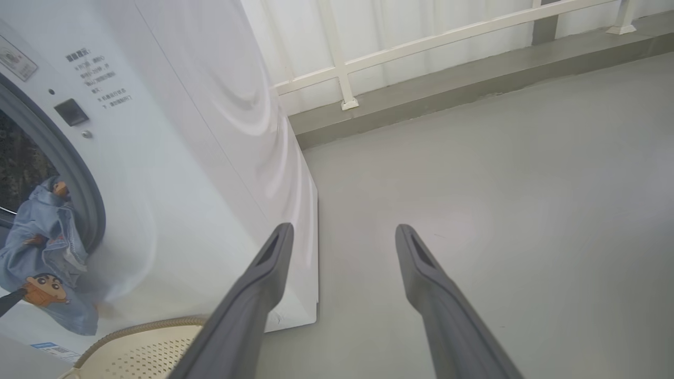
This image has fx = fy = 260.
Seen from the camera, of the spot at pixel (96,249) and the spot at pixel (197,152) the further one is the spot at pixel (96,249).
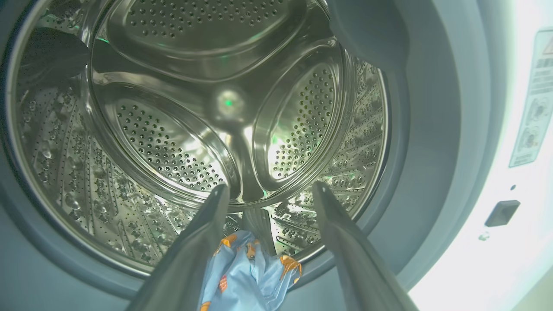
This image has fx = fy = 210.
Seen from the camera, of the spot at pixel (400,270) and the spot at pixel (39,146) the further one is the spot at pixel (39,146).
